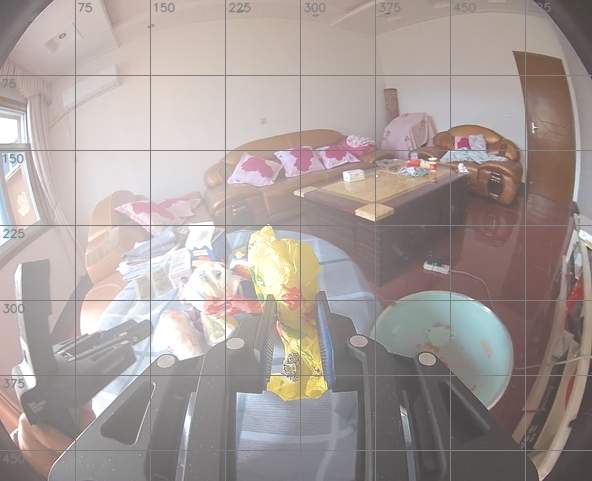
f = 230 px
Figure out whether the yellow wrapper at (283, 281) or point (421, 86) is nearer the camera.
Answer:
the yellow wrapper at (283, 281)
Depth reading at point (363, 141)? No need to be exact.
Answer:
2.7 meters
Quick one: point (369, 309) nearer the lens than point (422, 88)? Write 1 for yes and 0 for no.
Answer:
1
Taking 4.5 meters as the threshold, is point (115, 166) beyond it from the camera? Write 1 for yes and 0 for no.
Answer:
0
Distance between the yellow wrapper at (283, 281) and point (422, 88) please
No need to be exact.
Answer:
4.4 meters
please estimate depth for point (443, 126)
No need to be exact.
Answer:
2.8 meters
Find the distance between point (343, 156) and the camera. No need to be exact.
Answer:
2.6 meters
